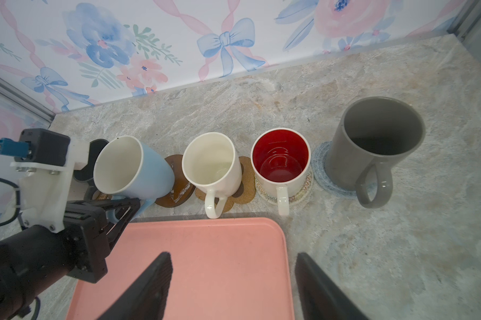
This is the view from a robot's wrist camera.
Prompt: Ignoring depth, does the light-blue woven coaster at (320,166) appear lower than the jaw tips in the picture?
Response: no

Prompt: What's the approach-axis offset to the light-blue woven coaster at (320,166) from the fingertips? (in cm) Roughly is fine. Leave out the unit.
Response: 23

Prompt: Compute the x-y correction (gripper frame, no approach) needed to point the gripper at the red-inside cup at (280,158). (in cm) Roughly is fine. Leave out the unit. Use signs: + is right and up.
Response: [8, -5]

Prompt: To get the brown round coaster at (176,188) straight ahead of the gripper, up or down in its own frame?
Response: down

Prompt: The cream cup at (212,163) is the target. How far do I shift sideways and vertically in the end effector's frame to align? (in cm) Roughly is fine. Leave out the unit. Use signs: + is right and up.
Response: [-4, -6]

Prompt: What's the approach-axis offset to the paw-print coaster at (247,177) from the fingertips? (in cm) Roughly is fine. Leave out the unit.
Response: 24

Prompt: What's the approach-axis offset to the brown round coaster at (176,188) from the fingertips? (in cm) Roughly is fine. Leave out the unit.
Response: 25

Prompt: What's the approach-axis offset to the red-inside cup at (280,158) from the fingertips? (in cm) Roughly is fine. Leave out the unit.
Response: 23

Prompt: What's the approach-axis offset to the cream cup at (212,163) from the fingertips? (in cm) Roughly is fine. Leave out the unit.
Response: 22

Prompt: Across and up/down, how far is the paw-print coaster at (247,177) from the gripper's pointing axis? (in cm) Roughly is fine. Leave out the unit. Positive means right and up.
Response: [2, -10]

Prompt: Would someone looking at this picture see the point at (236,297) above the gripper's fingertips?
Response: no

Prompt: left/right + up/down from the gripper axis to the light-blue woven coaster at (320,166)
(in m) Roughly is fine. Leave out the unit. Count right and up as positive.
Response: [0.15, -0.07]

